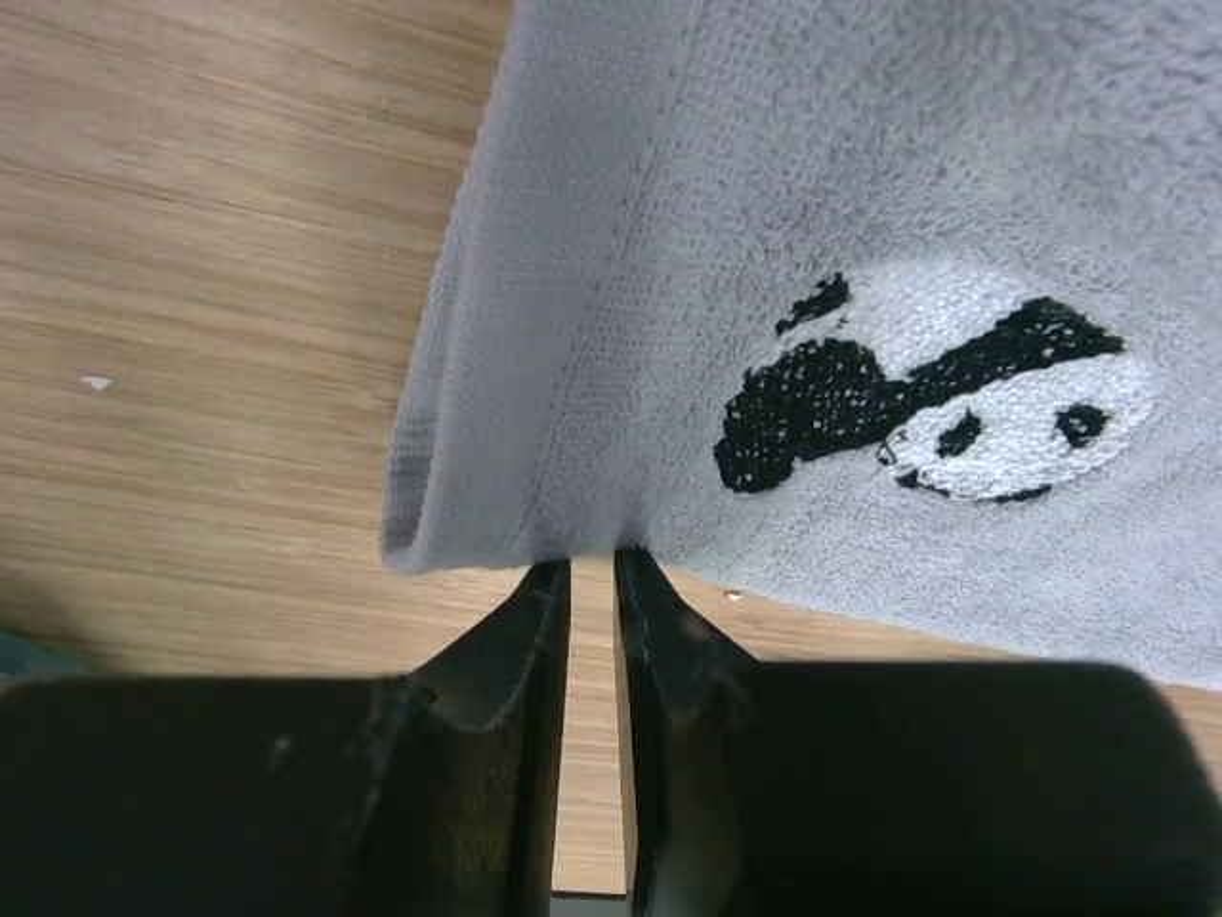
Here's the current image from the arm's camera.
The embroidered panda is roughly 64 millimeters across.
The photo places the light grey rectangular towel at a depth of 104 millimeters.
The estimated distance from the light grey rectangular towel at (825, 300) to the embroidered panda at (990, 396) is 34 millimeters.
